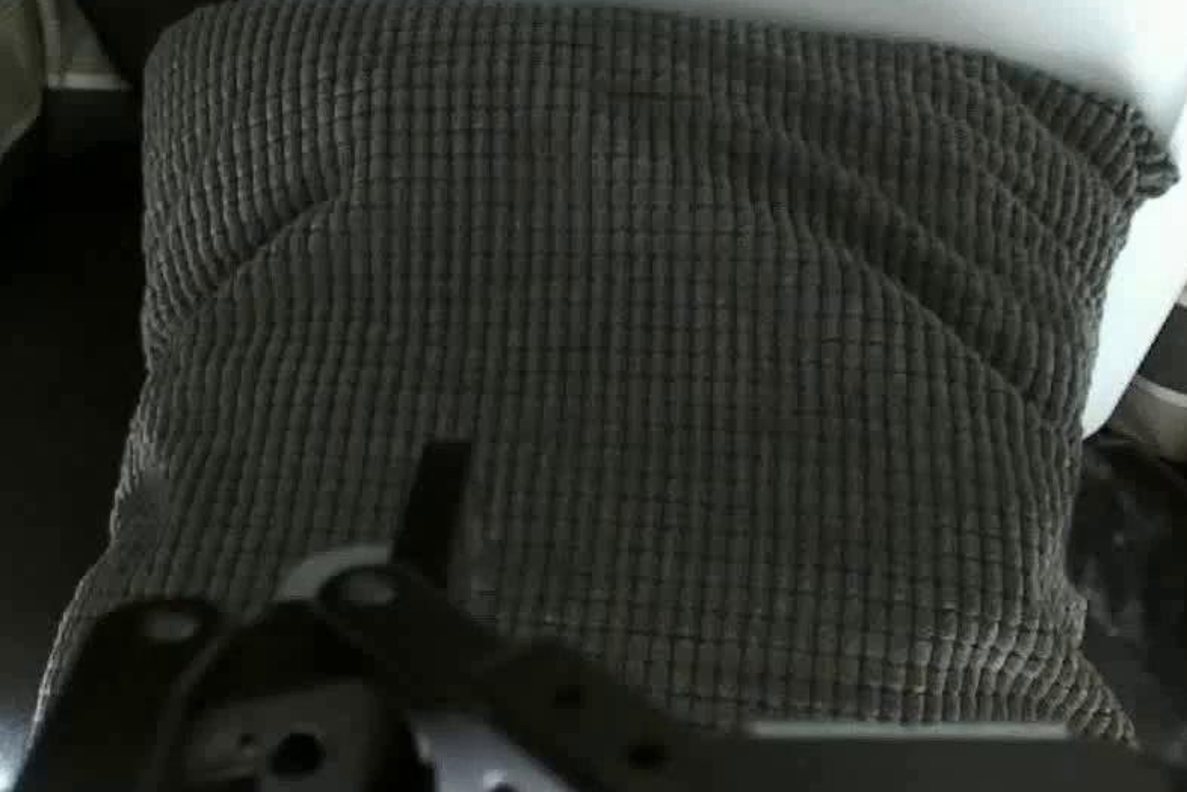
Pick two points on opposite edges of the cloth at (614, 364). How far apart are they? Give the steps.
Actual span ≈ 47.5 cm
Opposite edges: (144, 340), (1085, 388)
Span in the image = √((1085 − 144)² + (388 − 340)²) = 942 px
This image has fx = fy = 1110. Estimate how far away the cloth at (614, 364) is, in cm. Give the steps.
Distance = focal length × actual span / span in the image = 1110 × 47.5 / 942 = 56.0 cm
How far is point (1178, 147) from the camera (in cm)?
62.2
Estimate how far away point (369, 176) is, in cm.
53.7
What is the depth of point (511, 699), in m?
0.091
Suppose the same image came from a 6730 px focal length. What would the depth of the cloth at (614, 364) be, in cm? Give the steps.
Distance = focal length × actual span / span in the image = 6730 × 47.5 / 942 = 339.4 cm
